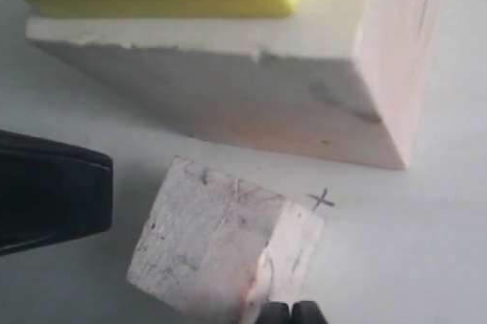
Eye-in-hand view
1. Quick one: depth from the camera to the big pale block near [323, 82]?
0.092 meters
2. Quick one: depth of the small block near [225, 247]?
0.126 meters
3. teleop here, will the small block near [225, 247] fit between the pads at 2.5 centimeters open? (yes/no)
No
